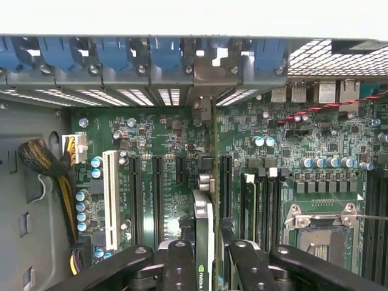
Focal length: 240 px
Which is further off, the processor socket seen at (321, 229) or the surface at (253, 256)?
Answer: the processor socket seen at (321, 229)
How much farther off is the green motherboard seen at (152, 140) than the surface at (67, 34), in millimeters? A rough figure will do.
Answer: around 151 millimeters
How far away does the surface at (345, 222) sit from the point where this was shot, in millimeters? A rough figure will do.
Answer: around 225 millimeters
distance the processor socket seen at (321, 229) and the green motherboard seen at (152, 140)
[millimeters] A rough figure will do.
Answer: around 183 millimeters
Which of the two, the surface at (71, 136) or the surface at (286, 16), is further from the camera?
Answer: the surface at (71, 136)
What's the camera depth reading for the surface at (166, 86), in millimeters? A rough figure will do.
Answer: around 111 millimeters
Estimate the distance that separates the surface at (51, 215) and the surface at (253, 256). [millimeters] A rough figure will do.
Answer: around 164 millimeters
Depth estimate for the surface at (51, 215), please. [millimeters] A rough figure will do.
Answer: around 187 millimeters
